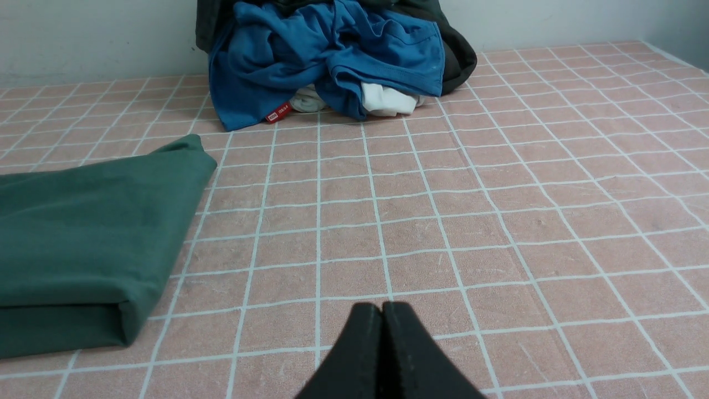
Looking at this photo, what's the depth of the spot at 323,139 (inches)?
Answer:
Its depth is about 21.0 inches.
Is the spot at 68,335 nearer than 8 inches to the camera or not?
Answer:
no
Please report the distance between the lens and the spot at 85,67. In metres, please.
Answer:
I'd estimate 0.727 metres.
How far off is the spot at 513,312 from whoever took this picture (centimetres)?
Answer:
The camera is 31.5 centimetres from the spot at 513,312.
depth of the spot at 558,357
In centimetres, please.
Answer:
Around 28.7 centimetres.
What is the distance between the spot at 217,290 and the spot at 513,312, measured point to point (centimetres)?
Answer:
Approximately 19.7 centimetres.
